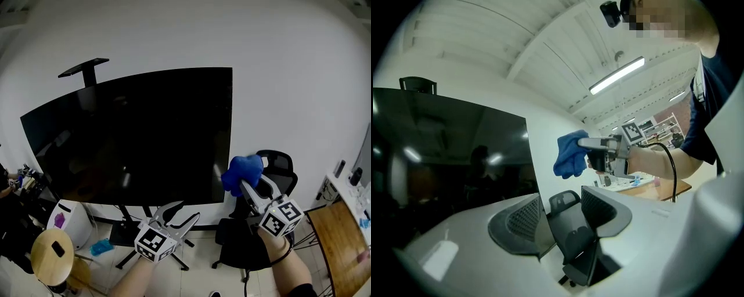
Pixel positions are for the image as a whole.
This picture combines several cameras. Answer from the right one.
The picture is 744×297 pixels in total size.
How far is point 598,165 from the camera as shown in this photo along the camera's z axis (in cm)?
26.9

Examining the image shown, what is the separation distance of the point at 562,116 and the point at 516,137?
5.174 feet

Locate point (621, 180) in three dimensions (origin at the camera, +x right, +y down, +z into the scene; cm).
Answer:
(125.4, 68.2, 148.8)

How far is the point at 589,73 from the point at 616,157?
1.886m

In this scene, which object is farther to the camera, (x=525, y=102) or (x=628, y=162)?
(x=525, y=102)

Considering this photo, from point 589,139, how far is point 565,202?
2.642 feet

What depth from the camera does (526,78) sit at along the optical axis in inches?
47.52

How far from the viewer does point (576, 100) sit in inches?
80.95

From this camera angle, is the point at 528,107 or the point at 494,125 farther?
the point at 528,107

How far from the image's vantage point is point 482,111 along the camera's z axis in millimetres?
291

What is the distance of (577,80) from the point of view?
1.485 metres

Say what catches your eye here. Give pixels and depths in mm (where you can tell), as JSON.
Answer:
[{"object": "TV", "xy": [449, 163]}, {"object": "cloth", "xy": [570, 155], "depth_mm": 230}]

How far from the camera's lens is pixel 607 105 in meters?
2.525

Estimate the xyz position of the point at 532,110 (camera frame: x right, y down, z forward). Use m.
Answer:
(-0.402, -0.523, 1.190)

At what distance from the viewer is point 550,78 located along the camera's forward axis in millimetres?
1325

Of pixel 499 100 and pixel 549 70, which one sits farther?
pixel 549 70

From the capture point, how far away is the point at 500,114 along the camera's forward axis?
0.361 meters

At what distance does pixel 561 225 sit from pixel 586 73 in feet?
7.534
